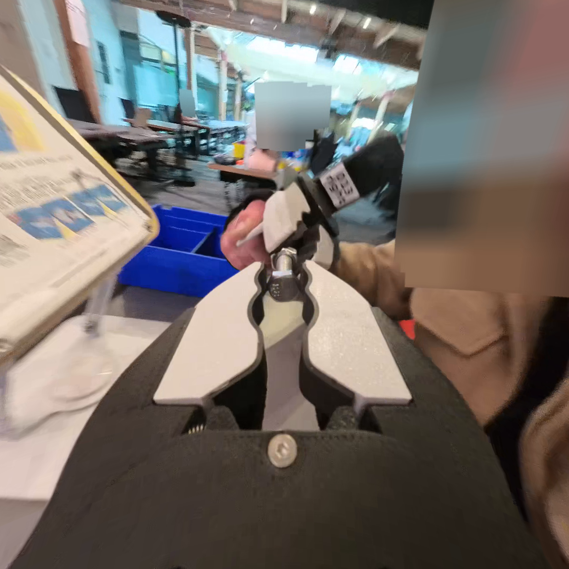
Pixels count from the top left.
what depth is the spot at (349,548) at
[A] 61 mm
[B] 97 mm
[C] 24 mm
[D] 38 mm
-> D
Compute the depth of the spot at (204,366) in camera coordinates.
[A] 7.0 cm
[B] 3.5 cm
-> A
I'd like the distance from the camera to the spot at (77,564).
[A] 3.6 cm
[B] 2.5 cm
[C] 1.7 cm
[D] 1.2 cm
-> A
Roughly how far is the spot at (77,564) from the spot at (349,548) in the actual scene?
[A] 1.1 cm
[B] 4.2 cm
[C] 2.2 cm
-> B
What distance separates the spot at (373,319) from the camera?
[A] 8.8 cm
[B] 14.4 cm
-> A
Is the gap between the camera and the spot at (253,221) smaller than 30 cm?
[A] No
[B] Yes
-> B
